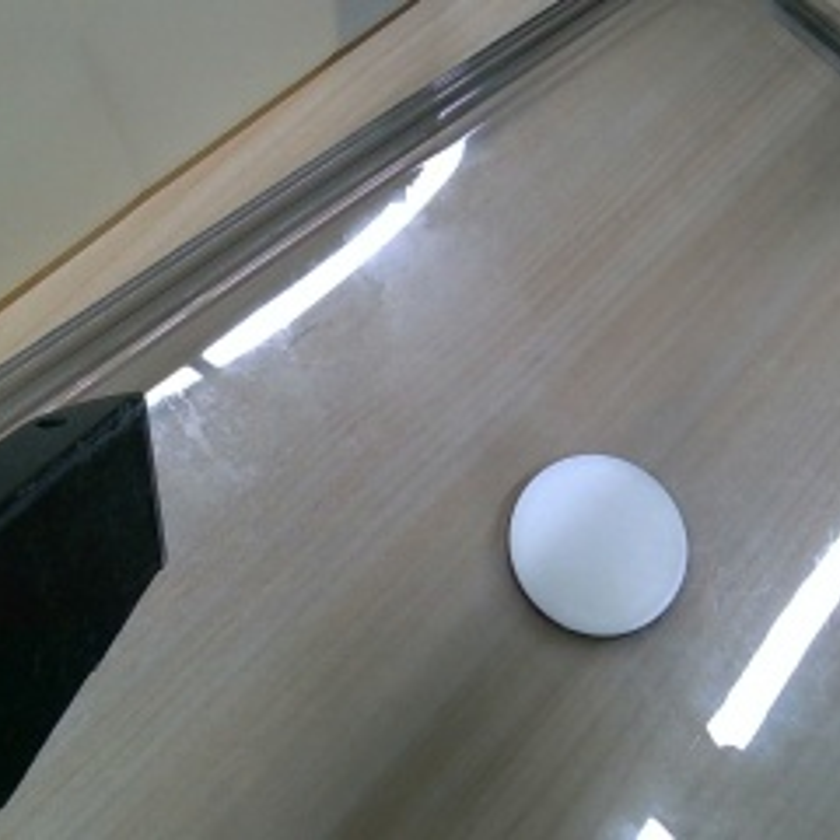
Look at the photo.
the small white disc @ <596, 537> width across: 3.5 cm
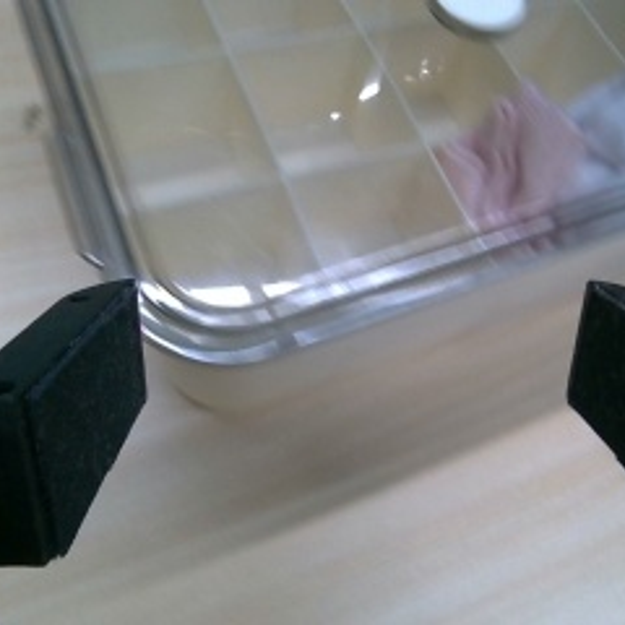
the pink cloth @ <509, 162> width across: 5.2 cm
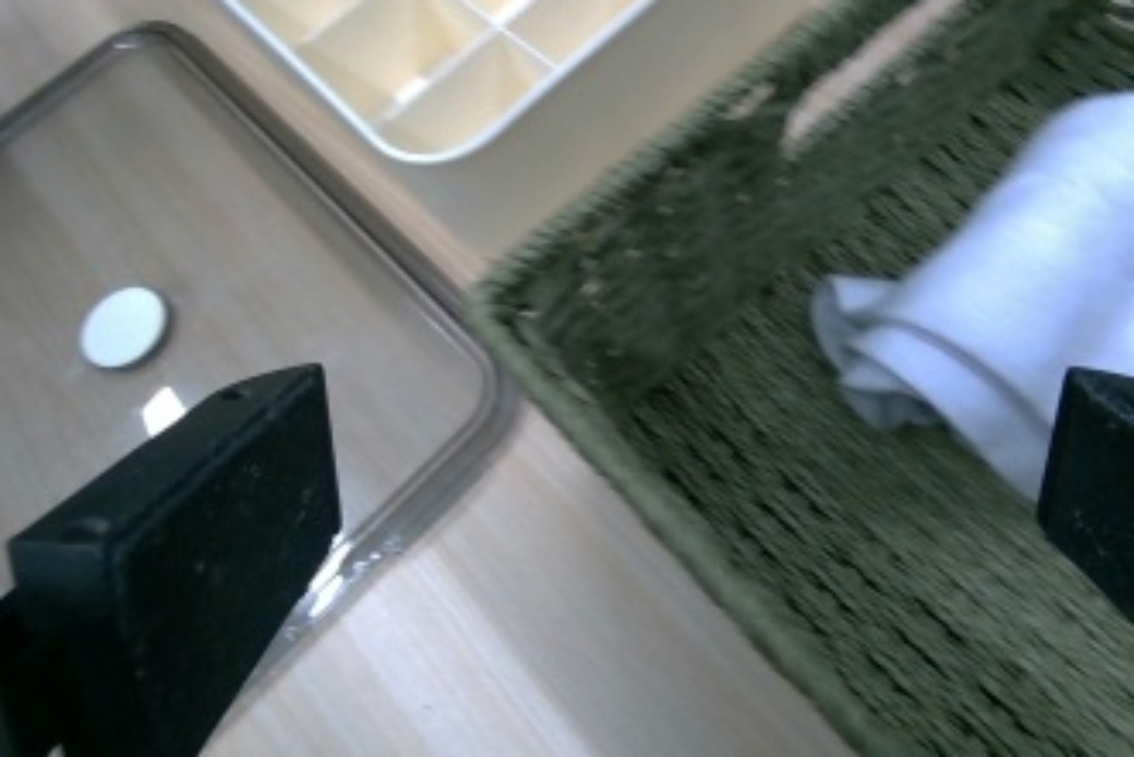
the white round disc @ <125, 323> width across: 3.5 cm
